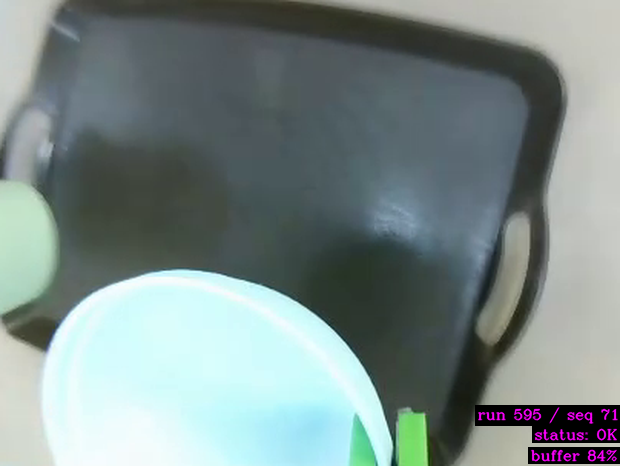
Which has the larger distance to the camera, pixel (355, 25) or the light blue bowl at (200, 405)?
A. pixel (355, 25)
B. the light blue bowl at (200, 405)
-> A
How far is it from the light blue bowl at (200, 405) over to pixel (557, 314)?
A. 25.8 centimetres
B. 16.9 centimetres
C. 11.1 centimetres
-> A
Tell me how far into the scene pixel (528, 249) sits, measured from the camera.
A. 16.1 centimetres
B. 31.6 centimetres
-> B
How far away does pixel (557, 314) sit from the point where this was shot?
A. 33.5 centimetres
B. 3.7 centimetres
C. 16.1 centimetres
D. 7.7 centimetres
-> A
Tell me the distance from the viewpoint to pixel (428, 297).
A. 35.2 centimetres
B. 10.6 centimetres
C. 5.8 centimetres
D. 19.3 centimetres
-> A
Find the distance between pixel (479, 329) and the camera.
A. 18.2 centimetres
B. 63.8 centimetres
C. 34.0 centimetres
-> C
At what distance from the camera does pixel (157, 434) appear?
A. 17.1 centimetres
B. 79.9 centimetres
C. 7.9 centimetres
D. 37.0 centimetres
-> A
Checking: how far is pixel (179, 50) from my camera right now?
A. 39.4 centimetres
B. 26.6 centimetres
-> A
